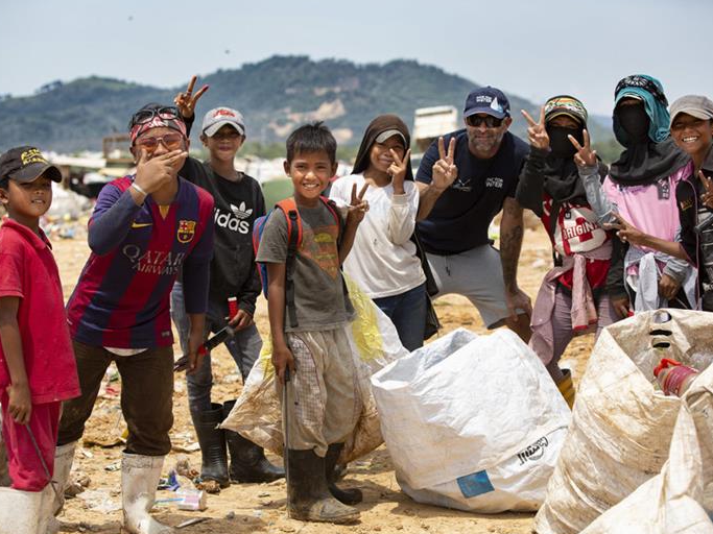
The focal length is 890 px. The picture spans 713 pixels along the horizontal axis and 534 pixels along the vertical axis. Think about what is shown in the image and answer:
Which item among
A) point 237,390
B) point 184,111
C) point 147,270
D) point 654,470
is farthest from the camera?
point 237,390

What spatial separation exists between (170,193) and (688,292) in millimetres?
2257

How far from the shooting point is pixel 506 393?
3823 mm

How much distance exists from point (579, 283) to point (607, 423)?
1.38 m

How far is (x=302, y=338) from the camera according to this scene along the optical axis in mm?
3852

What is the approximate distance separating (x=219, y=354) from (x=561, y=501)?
196 inches

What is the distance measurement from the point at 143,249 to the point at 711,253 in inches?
93.4

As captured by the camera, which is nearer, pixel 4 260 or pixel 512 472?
pixel 4 260

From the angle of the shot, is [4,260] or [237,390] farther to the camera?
[237,390]

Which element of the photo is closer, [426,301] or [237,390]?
[426,301]

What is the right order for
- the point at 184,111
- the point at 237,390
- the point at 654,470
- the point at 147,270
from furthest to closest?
the point at 237,390, the point at 184,111, the point at 147,270, the point at 654,470

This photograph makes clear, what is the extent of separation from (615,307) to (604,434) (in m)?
1.30

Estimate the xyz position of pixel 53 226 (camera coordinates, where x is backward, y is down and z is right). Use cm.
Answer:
(-2168, -98, -736)

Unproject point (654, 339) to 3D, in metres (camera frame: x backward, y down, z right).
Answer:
(-3.35, 0.27, 1.12)

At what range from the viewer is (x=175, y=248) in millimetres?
3607

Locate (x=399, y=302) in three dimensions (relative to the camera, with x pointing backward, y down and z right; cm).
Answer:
(-469, 19, 22)

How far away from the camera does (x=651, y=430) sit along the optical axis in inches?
113

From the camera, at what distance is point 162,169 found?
3.29 m

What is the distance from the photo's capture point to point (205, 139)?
4644 millimetres

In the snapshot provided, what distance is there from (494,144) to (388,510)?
2022 millimetres

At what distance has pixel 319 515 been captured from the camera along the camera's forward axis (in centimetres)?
385

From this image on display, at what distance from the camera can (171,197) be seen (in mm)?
3568

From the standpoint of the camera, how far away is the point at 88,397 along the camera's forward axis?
144 inches
